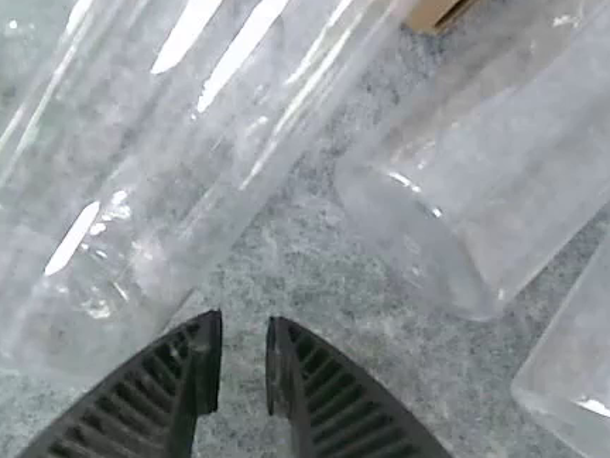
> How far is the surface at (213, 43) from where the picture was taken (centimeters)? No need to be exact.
The camera is 14 cm from the surface at (213, 43).
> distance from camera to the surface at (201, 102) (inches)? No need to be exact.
6 in, roughly.
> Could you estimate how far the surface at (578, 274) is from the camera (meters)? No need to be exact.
It's roughly 0.15 m from the lens.
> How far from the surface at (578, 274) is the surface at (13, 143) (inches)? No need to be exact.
approx 5 in
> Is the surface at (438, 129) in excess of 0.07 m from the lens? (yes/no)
yes
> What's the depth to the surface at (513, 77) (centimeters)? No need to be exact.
Approximately 15 cm.
